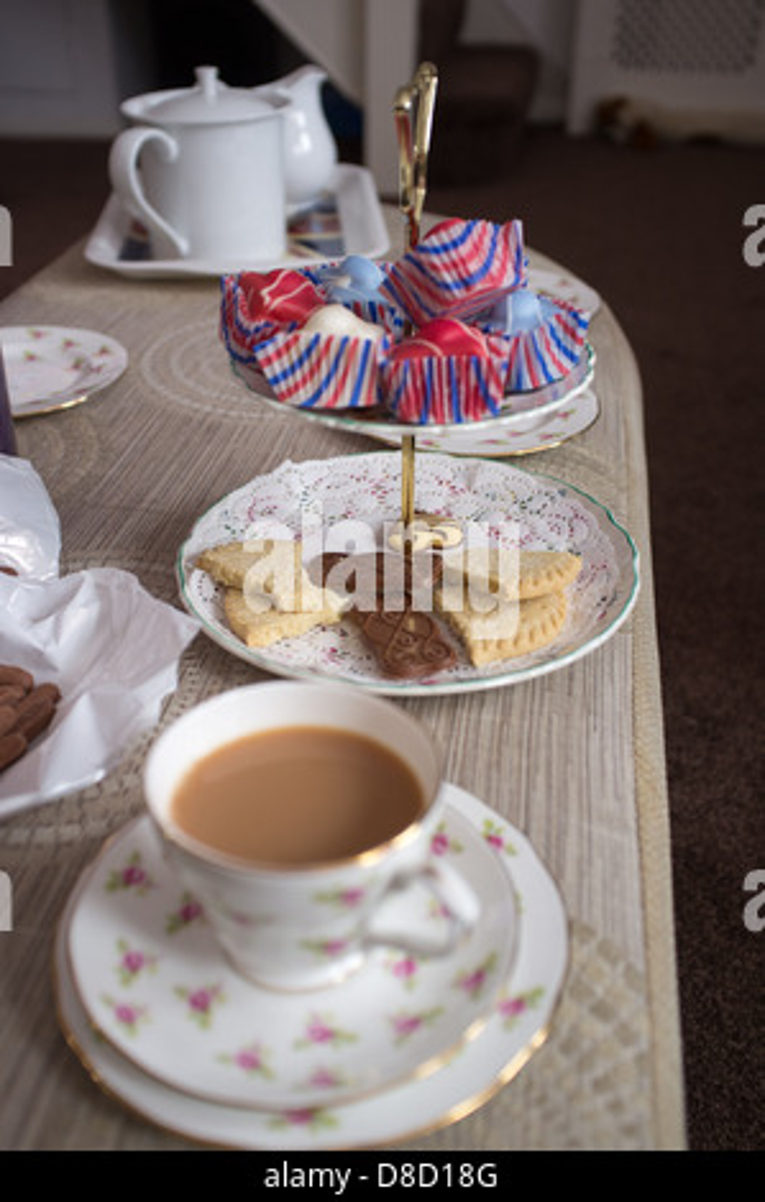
checking depth order, the gold metal rod at (410, 205) or the white teapot nearer the camera? Answer: gold metal rod
I want the one farther from the camera, the teapot lid or the spot at (431, 1003). Answer: teapot lid
Estimate the camera's range to the spot at (379, 750). Give it in cm. Answer: 57.6
Using depth, how far is the teapot lid at (200, 103) from the gold metal rod at (410, 205)? Give it in cm. Answer: 41.8
